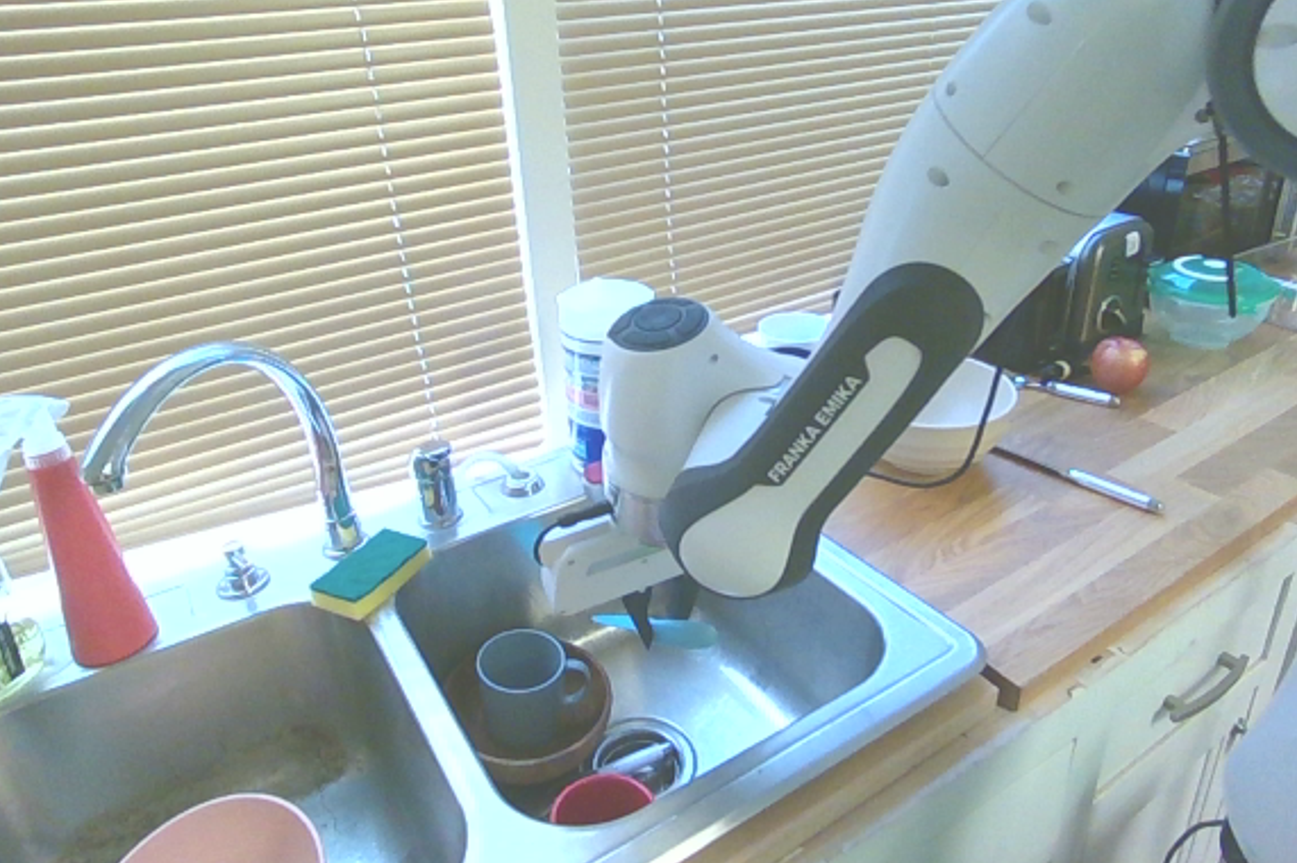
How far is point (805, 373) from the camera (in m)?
0.494
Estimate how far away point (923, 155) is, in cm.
45.9
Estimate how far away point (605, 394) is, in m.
0.634
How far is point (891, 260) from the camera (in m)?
0.461
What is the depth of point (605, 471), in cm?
68.0
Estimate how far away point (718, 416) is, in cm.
60.8
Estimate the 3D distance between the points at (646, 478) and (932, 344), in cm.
26.4
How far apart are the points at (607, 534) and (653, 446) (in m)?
0.107
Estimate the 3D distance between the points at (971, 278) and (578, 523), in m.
0.364
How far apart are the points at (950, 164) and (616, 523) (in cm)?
37.8
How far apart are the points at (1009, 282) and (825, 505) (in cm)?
15.8
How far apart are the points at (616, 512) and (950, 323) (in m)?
0.325
